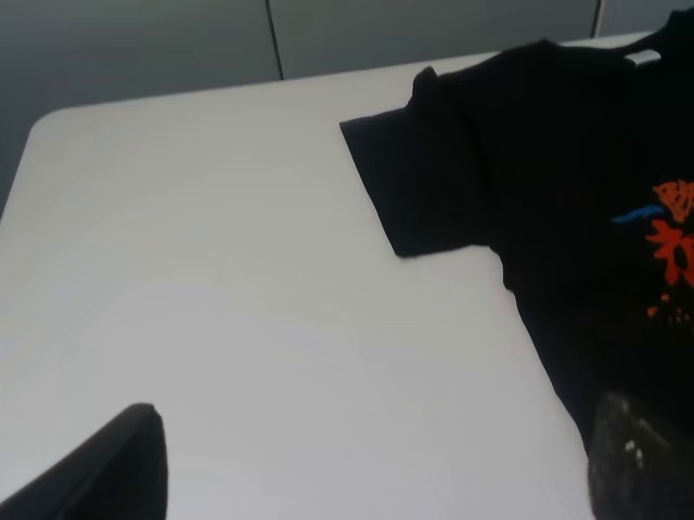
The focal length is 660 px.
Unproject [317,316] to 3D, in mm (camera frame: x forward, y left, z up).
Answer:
(490, 27, -39)

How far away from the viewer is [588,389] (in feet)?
1.426

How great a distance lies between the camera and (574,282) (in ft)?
1.590

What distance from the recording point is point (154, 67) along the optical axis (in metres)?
0.776

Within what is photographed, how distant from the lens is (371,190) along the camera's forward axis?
22.47 inches

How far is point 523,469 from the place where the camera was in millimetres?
407

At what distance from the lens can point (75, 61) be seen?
0.763 metres

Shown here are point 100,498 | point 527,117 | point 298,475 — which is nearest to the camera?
point 100,498

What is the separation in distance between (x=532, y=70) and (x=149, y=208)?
38.3 cm

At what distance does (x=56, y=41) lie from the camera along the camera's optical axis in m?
0.748

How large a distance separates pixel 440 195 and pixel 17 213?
36.7 cm

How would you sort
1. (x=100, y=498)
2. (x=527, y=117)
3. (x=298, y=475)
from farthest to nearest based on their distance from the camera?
(x=527, y=117) > (x=298, y=475) > (x=100, y=498)

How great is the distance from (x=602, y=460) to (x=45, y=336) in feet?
1.554

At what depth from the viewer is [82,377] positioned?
468mm

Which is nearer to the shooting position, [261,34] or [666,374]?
[666,374]

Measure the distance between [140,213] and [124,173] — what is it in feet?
0.190

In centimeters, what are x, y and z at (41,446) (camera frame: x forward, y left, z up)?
(43.6, 20.4, -12.0)

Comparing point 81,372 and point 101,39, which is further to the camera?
point 101,39

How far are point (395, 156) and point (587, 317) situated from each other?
0.225 metres

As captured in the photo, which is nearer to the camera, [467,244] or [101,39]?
[467,244]

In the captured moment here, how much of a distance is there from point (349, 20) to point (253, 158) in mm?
256

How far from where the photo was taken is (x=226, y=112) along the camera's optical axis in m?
0.654

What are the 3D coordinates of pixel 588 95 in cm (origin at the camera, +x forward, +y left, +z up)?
(61.7, -21.8, 15.7)
